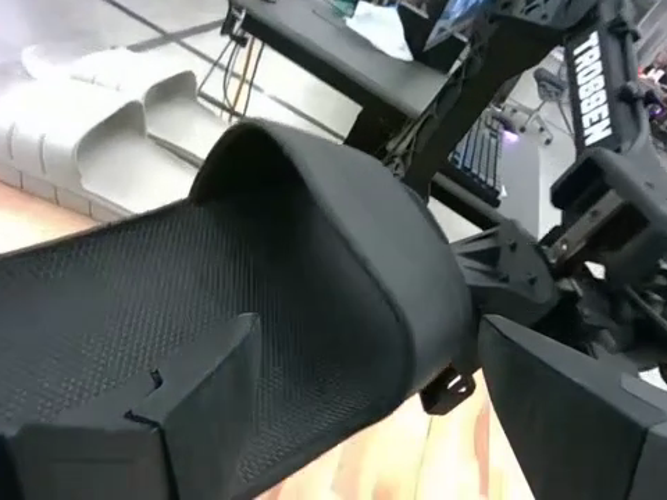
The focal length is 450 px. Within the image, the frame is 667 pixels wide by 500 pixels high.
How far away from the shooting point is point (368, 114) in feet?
2.877

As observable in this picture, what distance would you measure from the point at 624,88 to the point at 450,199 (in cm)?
56.9

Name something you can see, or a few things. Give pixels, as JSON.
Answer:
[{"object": "black slide", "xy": [229, 292]}]

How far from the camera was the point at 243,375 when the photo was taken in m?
0.091

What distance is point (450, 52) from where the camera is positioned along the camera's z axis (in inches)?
42.47

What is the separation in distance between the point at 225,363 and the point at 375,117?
0.847 m

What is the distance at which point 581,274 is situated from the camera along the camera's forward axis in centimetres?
23.2

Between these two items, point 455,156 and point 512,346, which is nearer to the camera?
point 512,346

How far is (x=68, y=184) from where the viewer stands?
32.3 cm

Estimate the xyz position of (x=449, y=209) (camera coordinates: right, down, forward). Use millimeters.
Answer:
(232, -82, 904)

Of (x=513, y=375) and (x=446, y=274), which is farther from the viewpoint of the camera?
(x=446, y=274)

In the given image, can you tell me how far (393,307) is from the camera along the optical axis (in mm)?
149

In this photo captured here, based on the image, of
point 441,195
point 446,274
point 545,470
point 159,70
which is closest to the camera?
point 545,470

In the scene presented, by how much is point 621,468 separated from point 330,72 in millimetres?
896

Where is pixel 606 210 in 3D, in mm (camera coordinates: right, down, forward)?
(131, -19, 216)

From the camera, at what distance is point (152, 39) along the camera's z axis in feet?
8.816

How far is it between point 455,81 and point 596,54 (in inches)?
6.71

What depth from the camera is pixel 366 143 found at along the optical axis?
2.986ft
